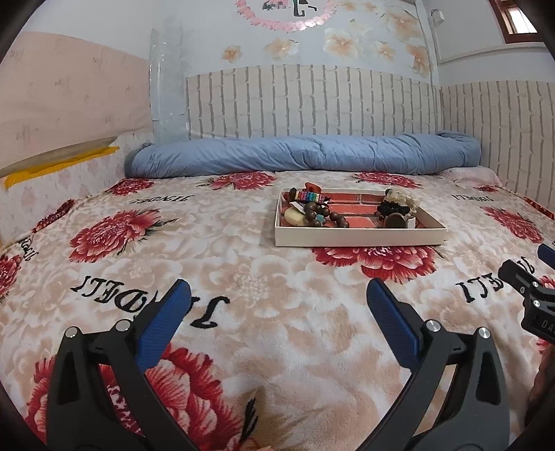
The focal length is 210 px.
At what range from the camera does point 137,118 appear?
968mm

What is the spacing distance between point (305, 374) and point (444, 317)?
17.4cm

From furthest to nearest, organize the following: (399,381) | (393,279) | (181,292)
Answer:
(393,279), (399,381), (181,292)

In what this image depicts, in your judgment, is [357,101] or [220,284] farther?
[357,101]

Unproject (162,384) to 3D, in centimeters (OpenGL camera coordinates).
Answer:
(-9.9, -14.1, -12.4)

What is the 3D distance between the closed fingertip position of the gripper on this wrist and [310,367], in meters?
0.099

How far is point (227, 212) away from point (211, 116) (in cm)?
102.7

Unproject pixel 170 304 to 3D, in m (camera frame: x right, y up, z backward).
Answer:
(-0.050, -0.039, -0.086)

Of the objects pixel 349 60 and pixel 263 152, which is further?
pixel 349 60

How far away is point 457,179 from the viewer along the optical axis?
0.754 meters

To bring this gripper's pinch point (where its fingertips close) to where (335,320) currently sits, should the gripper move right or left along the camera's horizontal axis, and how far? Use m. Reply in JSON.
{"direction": "right", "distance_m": 0.063}

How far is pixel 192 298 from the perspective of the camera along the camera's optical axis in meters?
0.235

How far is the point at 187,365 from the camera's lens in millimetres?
148

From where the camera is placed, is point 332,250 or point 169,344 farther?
point 332,250

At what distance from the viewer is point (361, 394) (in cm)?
11.8

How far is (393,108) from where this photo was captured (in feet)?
3.769

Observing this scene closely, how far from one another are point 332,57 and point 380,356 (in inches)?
58.63

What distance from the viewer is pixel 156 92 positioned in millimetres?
1090

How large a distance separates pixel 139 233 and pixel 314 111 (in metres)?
1.198

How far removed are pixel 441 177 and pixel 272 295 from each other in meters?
1.076

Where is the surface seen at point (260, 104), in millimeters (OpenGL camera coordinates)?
(-103, 724, -1192)

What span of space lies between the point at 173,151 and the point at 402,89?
1.492m

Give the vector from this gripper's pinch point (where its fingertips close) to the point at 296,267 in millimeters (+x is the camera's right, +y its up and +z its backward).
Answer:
(28, -31, -168)

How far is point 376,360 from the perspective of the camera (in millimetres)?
149

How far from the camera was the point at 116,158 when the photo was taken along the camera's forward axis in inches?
33.16

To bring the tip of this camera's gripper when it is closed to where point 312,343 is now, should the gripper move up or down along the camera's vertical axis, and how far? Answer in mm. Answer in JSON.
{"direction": "down", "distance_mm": 83}

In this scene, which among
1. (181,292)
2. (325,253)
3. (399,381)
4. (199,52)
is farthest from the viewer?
(199,52)
